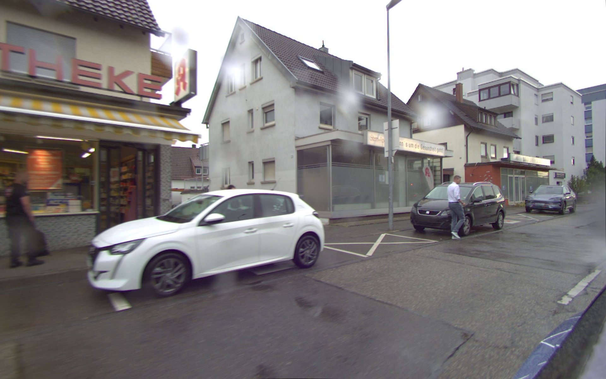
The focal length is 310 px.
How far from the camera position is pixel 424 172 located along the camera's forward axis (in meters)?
17.0

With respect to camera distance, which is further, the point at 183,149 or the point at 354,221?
the point at 183,149

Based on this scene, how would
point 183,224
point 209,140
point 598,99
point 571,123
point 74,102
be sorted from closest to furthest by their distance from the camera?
1. point 183,224
2. point 74,102
3. point 209,140
4. point 571,123
5. point 598,99

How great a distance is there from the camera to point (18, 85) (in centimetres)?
601

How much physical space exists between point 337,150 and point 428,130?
1627 centimetres

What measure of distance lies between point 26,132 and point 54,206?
1584 mm

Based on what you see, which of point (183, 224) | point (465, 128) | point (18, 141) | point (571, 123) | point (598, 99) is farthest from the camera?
point (598, 99)

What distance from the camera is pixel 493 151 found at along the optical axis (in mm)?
27766

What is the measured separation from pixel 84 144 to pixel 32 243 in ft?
8.05

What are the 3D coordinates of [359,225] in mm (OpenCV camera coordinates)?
(2241, 1397, 11488)

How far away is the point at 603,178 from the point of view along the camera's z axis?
40.1 meters

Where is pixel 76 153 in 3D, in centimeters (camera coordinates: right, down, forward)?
(-931, -131, 1309)

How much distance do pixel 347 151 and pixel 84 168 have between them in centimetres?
1248

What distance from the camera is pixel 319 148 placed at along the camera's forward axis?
1457 cm

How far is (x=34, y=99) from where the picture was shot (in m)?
6.29

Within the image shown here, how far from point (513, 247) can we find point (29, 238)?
1062cm

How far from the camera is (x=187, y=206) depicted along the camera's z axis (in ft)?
18.8

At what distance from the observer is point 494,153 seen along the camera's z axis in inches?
1171

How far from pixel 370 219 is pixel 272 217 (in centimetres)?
887

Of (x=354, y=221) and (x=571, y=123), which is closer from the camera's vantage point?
(x=354, y=221)

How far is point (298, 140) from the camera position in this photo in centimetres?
1374

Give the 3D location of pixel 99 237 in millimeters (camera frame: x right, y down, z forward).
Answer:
(-2801, 706, 4411)

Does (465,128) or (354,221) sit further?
(465,128)
